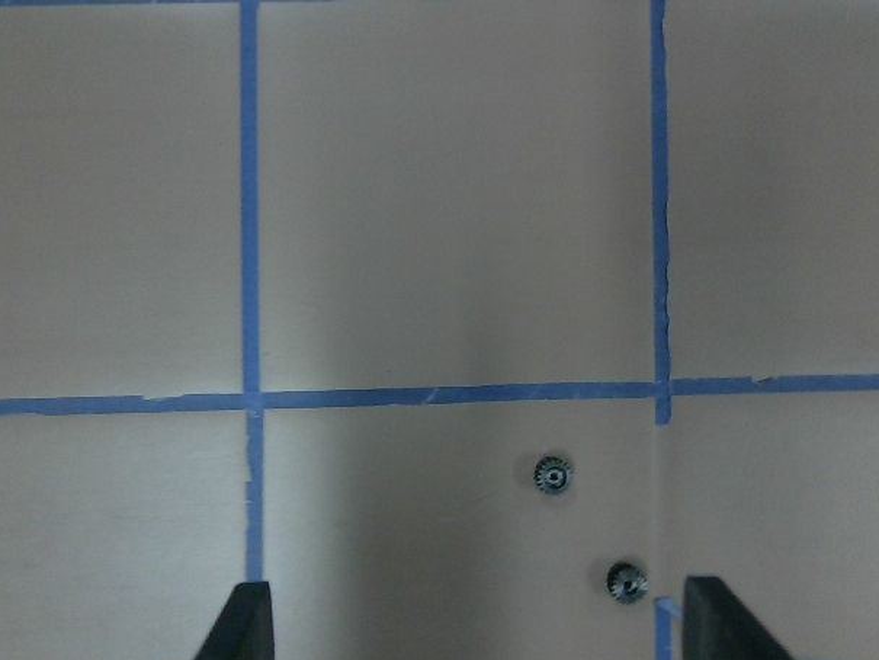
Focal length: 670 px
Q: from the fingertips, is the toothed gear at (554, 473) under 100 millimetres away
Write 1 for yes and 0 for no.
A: 0
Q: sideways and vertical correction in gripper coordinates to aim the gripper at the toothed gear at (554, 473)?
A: right by 64 millimetres, then down by 41 millimetres
